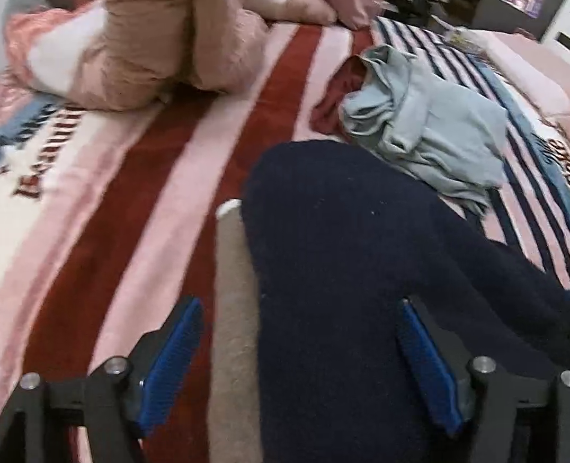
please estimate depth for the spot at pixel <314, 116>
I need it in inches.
Roughly 18.3 in from the viewpoint.
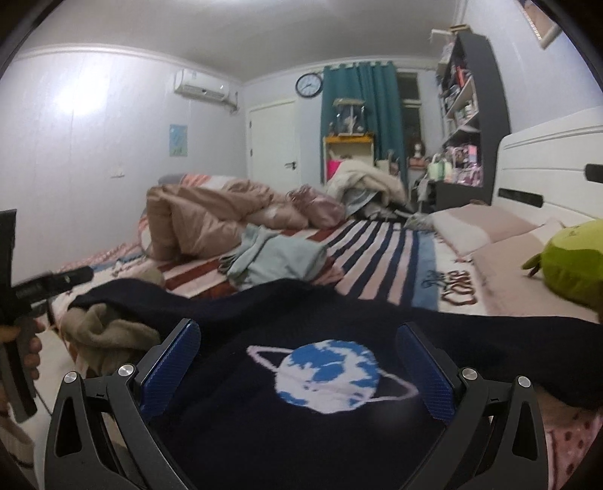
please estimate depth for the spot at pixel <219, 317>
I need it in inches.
Roughly 13.9 in from the viewpoint.
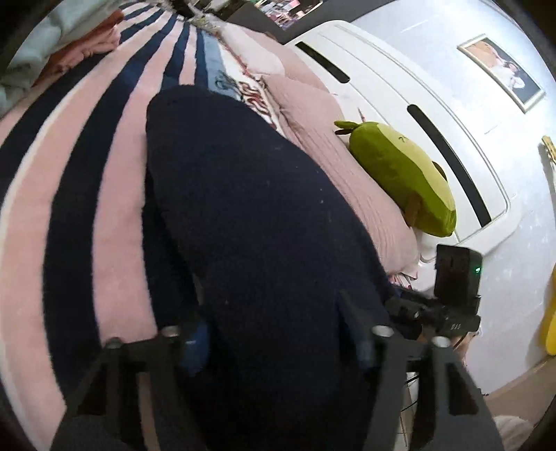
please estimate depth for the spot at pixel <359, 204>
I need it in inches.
Roughly 13.1 in from the viewpoint.
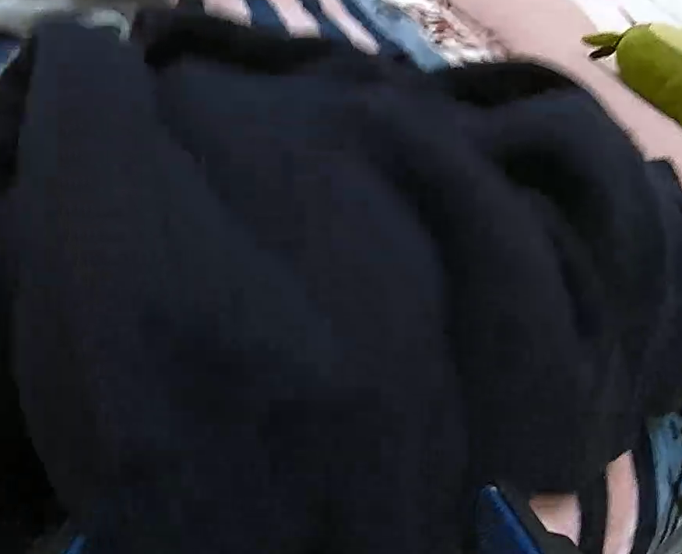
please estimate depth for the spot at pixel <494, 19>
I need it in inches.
Roughly 24.6 in from the viewpoint.
